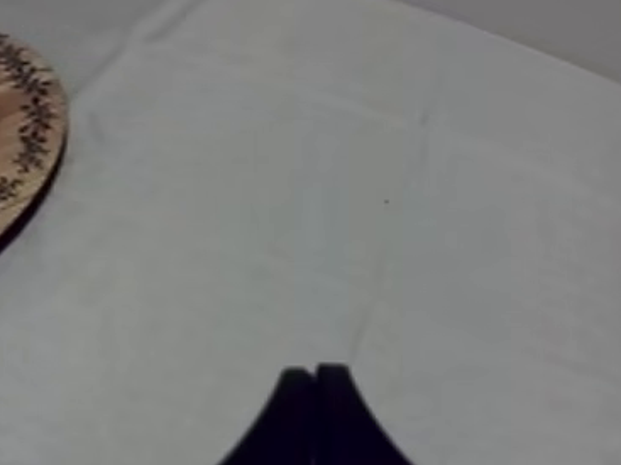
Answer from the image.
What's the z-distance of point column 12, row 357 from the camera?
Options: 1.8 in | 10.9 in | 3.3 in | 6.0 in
10.9 in
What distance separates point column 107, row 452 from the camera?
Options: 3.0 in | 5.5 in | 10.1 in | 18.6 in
10.1 in
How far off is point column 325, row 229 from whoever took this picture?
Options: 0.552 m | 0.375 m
0.375 m
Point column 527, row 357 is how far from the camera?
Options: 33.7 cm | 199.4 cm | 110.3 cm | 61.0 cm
33.7 cm
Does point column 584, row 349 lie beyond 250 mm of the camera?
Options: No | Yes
Yes
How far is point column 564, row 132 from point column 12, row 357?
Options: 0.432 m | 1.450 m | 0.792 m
0.432 m
